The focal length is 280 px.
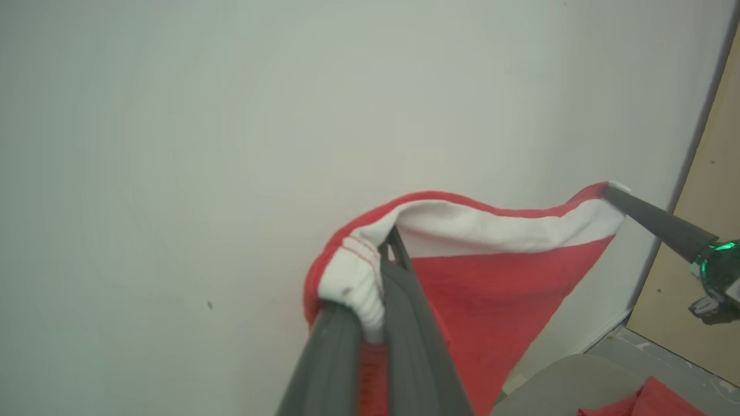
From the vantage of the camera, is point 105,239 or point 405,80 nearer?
point 105,239

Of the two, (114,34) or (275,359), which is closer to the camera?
(114,34)

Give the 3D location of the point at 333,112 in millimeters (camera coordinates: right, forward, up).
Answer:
(-38, 290, 112)

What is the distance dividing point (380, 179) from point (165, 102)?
0.712 ft

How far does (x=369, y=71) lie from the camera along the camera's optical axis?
0.291 meters

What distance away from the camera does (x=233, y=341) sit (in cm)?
30.1

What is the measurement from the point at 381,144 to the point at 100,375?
0.355 meters

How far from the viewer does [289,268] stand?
1.034 ft

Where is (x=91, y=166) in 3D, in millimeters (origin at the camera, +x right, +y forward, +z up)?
(-212, 203, 41)

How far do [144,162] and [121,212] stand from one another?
4.5 cm

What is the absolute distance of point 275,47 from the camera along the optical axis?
24.7 centimetres

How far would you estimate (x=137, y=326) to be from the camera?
0.247 meters

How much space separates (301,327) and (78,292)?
214mm

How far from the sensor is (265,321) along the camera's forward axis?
12.44 inches

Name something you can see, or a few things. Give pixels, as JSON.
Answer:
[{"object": "garment", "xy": [491, 289]}]

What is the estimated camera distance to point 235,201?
0.874 feet

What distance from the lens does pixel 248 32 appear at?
9.24 inches

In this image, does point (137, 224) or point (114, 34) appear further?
point (137, 224)
